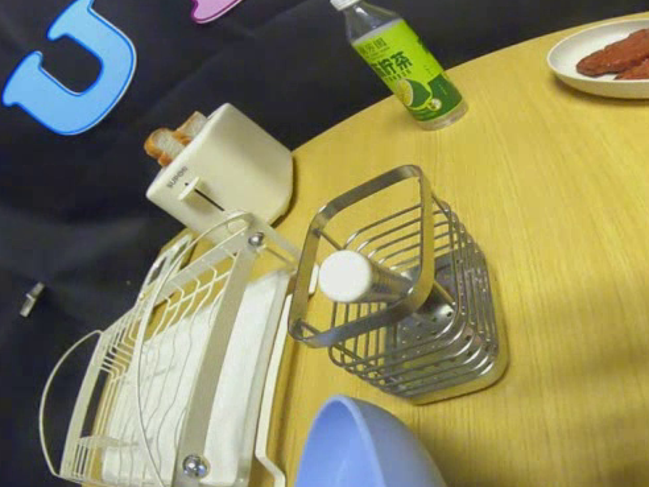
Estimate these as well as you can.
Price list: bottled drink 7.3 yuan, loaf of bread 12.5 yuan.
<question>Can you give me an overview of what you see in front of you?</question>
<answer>I see a wooden-looking table in front of a dark backdrop, seen at a tilt. On it are a white toaster with bread in it, a drink bottle with a green label, a metal basket holding a white-topped item, a white wire rack, a blue bowl and a white dish of reddish-brown food. A blue letter-like shape is on the backdrop.</answer>
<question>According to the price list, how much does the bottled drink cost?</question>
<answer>7.3 yuan</answer>
<question>what is distance of the white oval dish at (645, 75) to the camera</question>
<answer>About 0.280 metres.</answer>
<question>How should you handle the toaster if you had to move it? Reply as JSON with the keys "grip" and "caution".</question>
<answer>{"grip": "hold the outer body by its sides, away from the slots and lever", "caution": "check that it is unplugged and cool, and keep it upright so the bread stays in"}</answer>
<question>Let me check the distance from the green-labelled bottle at (405, 60) to point (556, 111).</question>
<answer>0.159 metres or so.</answer>
<question>I want to know how far the white oval dish at (645, 75) is from the small white box-like appliance at (223, 173).</question>
<answer>About 0.455 metres apart.</answer>
<question>Which of point (91, 353) and point (282, 438) is at the front, depth-wise?</question>
<answer>Looks like point (282, 438).</answer>
